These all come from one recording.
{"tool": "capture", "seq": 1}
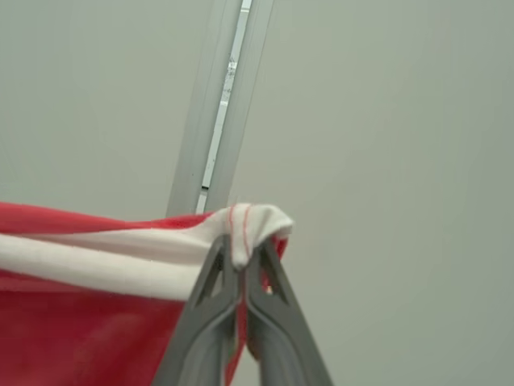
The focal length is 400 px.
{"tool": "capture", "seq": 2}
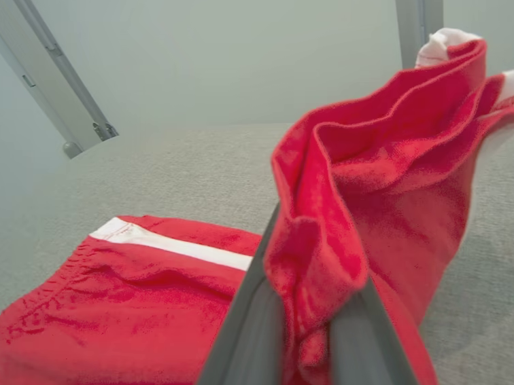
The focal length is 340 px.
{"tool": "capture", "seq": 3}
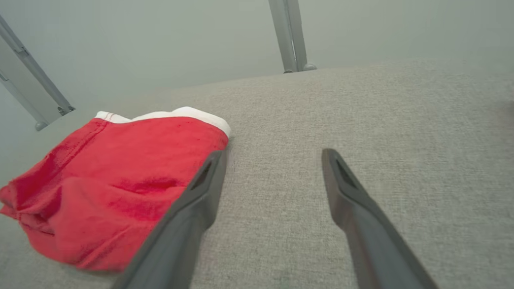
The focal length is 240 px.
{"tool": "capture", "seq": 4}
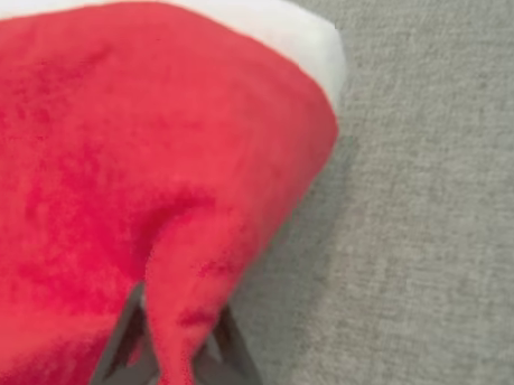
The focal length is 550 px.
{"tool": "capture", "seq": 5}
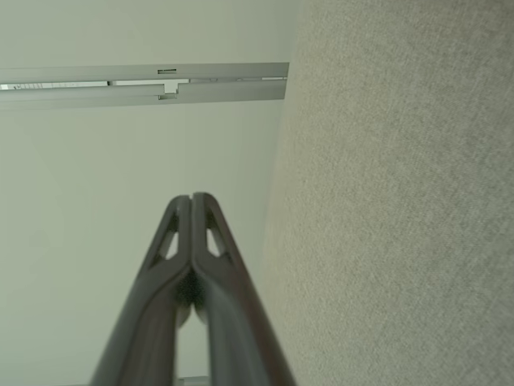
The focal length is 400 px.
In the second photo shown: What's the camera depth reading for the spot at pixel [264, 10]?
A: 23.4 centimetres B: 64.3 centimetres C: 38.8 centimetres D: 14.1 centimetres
B
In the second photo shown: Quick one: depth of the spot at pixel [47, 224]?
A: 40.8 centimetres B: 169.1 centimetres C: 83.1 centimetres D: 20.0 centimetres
A
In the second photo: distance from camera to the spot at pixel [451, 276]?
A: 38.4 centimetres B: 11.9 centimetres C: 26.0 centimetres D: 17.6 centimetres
D
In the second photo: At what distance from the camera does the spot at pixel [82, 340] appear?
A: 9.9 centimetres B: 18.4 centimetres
B
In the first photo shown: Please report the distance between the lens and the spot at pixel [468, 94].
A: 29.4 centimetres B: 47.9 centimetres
B
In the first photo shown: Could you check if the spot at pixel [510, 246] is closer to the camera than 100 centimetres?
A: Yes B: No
A
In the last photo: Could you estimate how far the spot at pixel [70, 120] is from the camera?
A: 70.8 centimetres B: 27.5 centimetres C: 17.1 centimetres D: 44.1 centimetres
A
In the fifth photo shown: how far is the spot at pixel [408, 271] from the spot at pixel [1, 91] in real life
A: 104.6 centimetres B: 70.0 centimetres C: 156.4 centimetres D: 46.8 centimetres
B
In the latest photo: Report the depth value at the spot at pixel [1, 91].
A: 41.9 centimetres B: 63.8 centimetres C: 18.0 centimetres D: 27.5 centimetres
B
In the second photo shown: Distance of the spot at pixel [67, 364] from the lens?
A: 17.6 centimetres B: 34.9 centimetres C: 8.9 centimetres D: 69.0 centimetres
A
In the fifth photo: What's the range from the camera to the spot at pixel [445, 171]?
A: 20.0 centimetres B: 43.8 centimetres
A
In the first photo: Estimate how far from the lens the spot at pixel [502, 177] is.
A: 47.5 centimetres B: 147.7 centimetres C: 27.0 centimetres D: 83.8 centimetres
A
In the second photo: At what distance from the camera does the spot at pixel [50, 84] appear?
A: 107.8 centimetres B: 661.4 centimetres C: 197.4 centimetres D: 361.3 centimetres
A
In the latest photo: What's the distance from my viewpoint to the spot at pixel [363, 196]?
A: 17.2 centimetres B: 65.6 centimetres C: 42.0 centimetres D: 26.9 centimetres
D
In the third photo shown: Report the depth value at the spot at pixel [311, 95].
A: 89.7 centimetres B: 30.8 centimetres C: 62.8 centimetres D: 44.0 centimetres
B
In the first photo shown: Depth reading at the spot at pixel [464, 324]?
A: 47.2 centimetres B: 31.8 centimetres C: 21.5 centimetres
A
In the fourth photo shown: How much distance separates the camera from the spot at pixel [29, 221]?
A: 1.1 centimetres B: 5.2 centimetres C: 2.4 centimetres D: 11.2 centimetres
D
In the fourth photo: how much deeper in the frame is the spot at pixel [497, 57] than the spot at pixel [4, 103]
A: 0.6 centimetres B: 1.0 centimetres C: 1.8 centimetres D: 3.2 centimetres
D
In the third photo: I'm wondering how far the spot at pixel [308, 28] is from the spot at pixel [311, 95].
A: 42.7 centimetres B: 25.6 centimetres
A
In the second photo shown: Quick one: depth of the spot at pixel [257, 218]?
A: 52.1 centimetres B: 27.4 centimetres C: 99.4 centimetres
B
